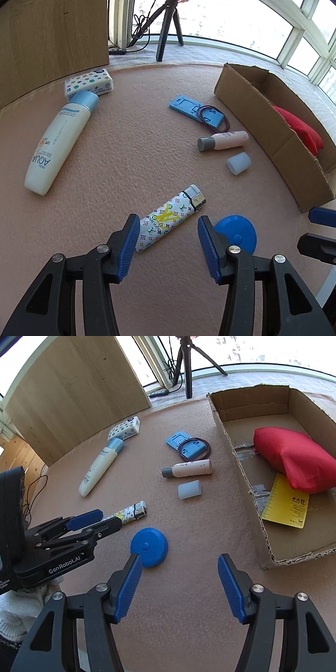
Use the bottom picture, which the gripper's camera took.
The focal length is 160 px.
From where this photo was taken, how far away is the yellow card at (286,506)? 13.7 cm.
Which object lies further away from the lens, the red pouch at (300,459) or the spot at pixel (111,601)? The red pouch at (300,459).
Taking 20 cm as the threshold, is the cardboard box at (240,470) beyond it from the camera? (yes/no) No.
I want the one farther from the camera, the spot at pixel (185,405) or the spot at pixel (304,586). The spot at pixel (185,405).
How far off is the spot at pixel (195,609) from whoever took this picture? 14.2 cm.
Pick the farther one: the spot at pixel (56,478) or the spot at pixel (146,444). The spot at pixel (56,478).
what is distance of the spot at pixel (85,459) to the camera 39.5 cm.
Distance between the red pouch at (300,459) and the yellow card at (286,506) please 5.4 cm.
